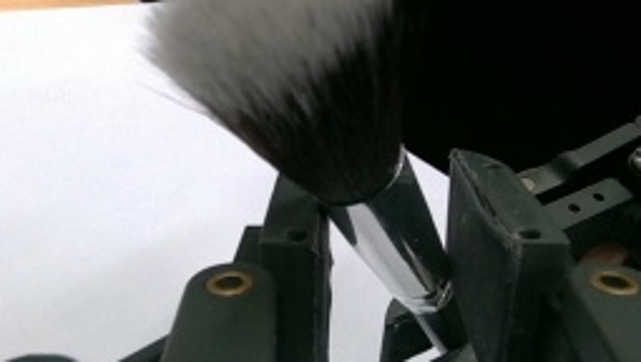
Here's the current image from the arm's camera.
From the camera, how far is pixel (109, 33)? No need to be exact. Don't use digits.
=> Four hundred fifty-five millimetres
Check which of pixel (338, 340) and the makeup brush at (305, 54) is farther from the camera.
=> Pixel (338, 340)
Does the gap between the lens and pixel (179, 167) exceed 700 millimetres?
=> Nope
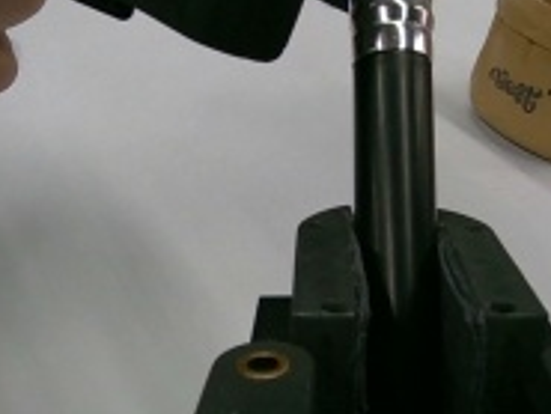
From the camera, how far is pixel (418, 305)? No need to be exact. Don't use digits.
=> Seventy-nine millimetres
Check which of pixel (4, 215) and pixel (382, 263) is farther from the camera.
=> Pixel (4, 215)
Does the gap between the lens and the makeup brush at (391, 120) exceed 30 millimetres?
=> Yep
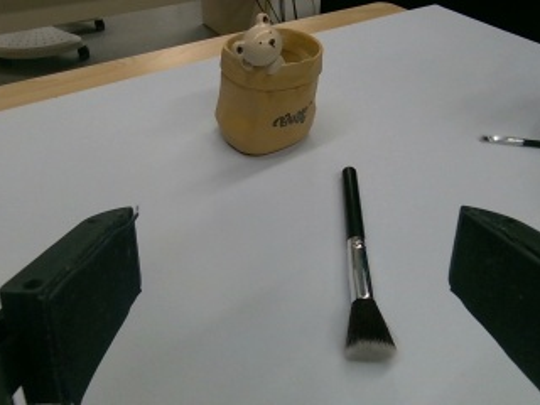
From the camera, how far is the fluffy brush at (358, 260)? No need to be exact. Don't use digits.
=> Two hundred twenty-seven millimetres
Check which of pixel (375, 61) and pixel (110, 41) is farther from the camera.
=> Pixel (110, 41)
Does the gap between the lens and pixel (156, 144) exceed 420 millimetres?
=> Nope
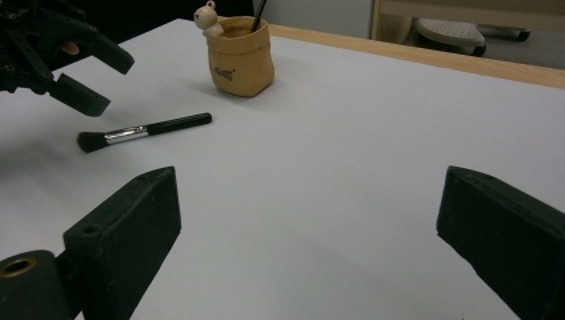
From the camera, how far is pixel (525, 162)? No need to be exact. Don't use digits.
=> Two hundred forty-seven millimetres
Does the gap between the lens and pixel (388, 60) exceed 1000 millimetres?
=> Nope
